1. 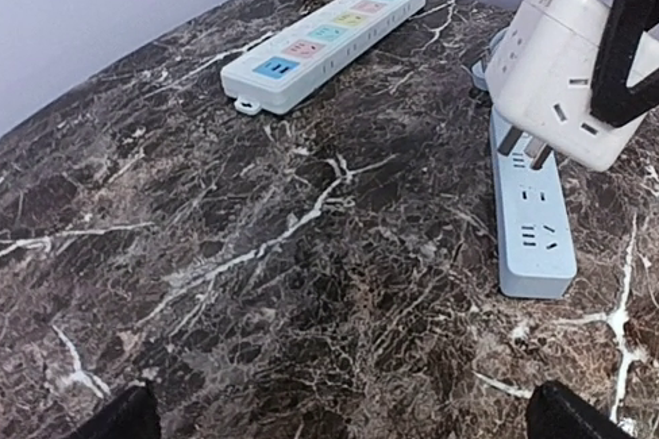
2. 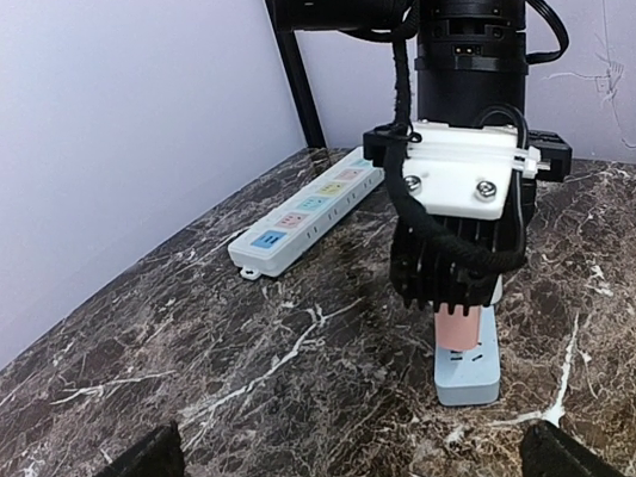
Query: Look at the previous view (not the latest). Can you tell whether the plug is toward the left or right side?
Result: right
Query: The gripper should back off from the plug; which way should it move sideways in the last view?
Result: left
